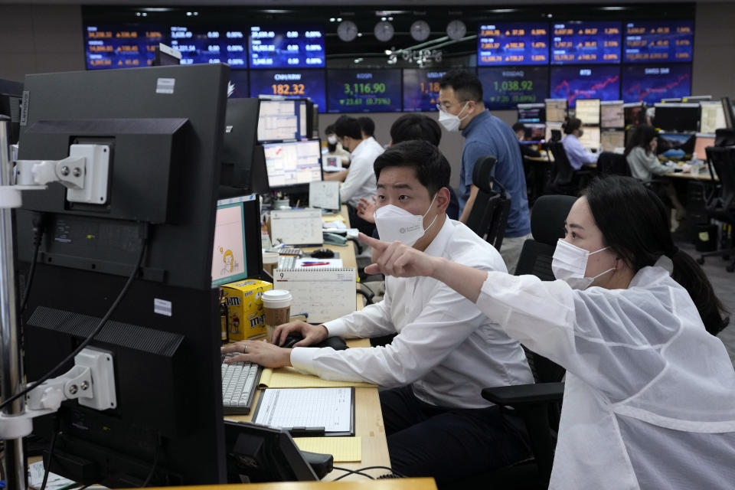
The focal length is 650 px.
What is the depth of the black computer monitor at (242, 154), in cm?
234.0
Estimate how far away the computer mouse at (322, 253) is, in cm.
291.0
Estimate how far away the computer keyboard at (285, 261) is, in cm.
270.0
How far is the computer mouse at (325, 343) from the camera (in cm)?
187.2
